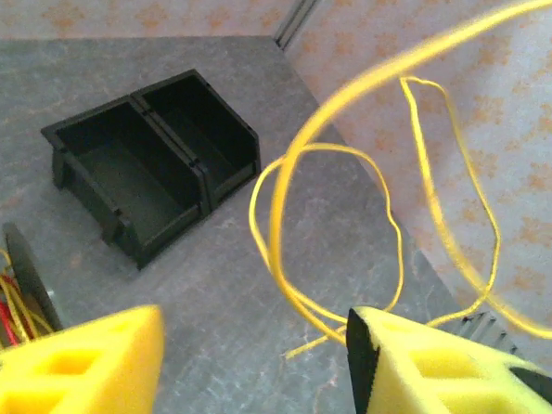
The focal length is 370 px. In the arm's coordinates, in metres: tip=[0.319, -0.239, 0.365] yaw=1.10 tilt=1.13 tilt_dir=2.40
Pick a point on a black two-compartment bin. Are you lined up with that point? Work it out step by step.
Black two-compartment bin: pixel (151, 159)
Going straight down, the gripper lands at: (84, 410)
Gap right in the image ≈ 0.011 m
Gap up in the image ≈ 0.292 m
Image right, in the arm's axes = (cos(yaw), sin(yaw)) = (cos(1.10), sin(1.10)) = (0.454, 0.891)
Image up, in the arm's axes = (-sin(yaw), cos(yaw)) = (-0.891, 0.454)
Move = gap right · image right + gap up · image up = 0.011 · (0.454, 0.891) + 0.292 · (-0.891, 0.454) = (-0.255, 0.142) m
Target = tip + move = (0.319, -0.239) + (-0.255, 0.142) = (0.064, -0.097) m
Distance to move = √((-0.255)² + 0.142²) = 0.292 m
Lined up (within 0.02 m)? 0.292 ≥ 0.02, so no
